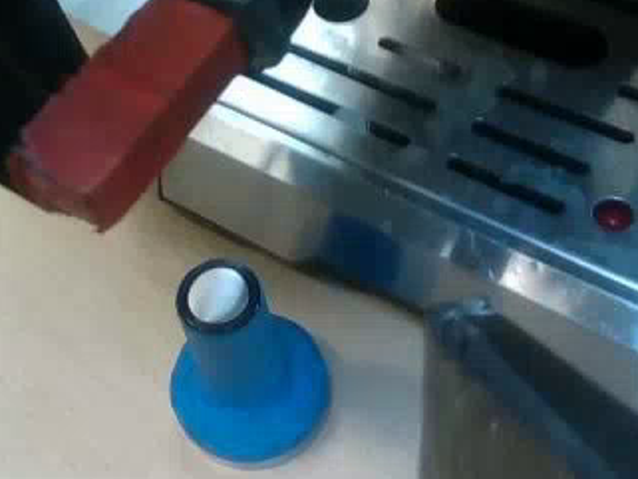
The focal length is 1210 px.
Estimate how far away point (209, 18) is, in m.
0.237
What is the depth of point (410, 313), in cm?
40.0
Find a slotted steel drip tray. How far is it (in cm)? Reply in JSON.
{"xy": [519, 82], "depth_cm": 37.8}
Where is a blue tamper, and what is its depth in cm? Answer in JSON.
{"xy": [247, 370], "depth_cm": 35.4}
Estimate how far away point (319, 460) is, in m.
0.379
